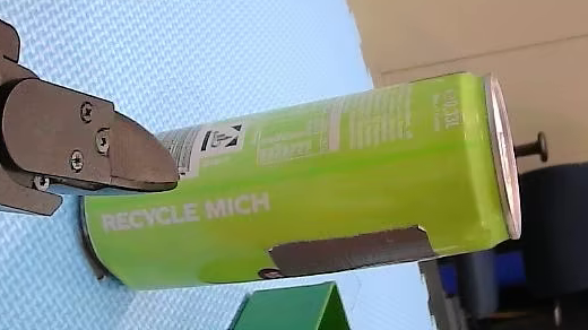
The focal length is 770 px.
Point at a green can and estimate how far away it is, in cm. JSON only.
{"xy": [392, 174], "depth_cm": 21.4}
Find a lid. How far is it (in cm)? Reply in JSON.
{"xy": [501, 138], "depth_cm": 21.5}
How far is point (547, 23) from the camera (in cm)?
231.8
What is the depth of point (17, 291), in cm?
21.6
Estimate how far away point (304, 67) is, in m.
0.519
